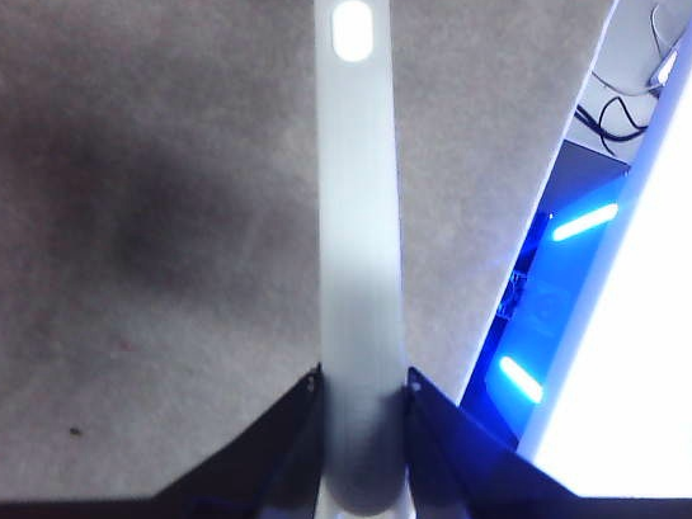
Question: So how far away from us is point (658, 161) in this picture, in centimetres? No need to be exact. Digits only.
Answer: 26

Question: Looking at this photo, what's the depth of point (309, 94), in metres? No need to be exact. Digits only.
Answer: 0.26

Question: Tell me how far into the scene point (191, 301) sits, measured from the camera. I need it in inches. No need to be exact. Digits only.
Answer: 10

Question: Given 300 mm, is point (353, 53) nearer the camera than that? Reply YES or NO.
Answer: YES

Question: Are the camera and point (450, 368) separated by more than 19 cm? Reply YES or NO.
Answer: YES

